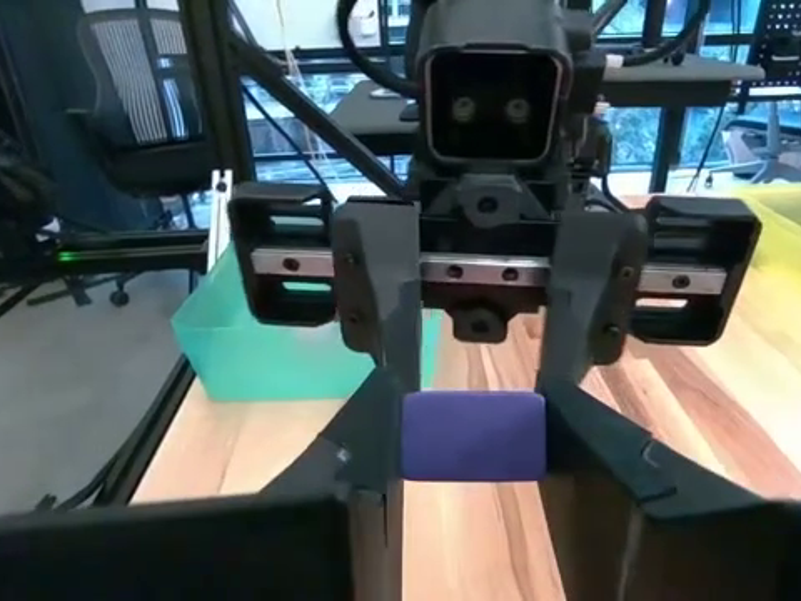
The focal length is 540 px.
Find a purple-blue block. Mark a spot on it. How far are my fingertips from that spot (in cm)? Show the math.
Where the fingertips would meet: pixel (490, 393), depth ≈ 10.9 cm
Purple-blue block: pixel (473, 433), depth ≈ 8.8 cm
Ahead = object depth − fingertip depth = 8.8 − 10.9 = -2.1 cm
Right of the fingertips ≈ -0.5 cm
Down from the fingertips ≈ 0.3 cm
Distance = √(ahead² + right² + down²) = √((-2.1)² + (-0.5)² + 0.3²) = 2.2 cm
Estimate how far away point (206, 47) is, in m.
0.50
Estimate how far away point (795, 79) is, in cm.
201.6
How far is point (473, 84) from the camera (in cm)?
17.7
